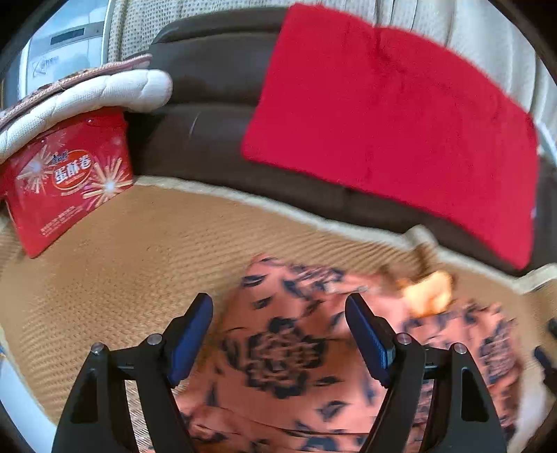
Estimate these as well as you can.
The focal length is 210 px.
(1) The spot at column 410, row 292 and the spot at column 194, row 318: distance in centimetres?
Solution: 25.8
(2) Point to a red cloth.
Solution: column 383, row 115
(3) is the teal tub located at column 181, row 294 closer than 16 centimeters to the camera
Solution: Not in this picture
